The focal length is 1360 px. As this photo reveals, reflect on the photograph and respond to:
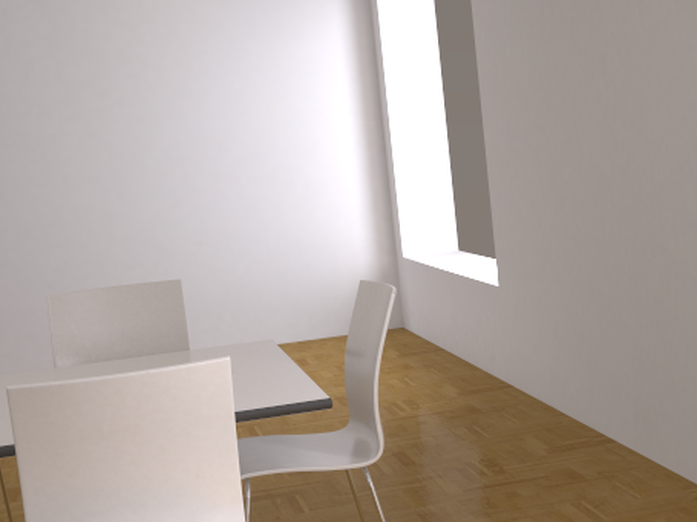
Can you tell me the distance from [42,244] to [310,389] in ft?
19.4

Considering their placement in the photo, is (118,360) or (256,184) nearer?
(118,360)

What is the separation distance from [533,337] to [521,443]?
3.04 feet

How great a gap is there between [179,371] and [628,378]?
2.89 metres

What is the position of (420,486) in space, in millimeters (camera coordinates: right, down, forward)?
(284, 880, 5334)

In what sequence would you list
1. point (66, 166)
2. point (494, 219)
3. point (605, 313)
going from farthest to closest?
1. point (66, 166)
2. point (494, 219)
3. point (605, 313)

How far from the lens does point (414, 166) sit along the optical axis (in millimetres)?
9411

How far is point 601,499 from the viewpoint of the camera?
4.85 metres

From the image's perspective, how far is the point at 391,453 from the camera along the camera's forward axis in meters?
5.93

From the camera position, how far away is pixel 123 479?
3.06 m

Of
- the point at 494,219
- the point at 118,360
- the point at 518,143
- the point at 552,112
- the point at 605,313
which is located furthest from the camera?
the point at 494,219

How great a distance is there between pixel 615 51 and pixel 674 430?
1469 millimetres

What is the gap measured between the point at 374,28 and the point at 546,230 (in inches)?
142

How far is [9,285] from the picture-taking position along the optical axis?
9.22 meters

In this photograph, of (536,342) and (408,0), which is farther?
(408,0)

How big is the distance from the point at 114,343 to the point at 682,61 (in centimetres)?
225

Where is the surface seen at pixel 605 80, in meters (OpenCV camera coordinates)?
(1.02, -0.72, 5.30)

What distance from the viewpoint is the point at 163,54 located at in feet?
30.5

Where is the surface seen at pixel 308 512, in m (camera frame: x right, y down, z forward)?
(-0.15, 0.94, 5.15)

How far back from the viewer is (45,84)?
361 inches

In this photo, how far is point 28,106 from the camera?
9158mm

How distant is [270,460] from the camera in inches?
156

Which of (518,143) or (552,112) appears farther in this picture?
(518,143)
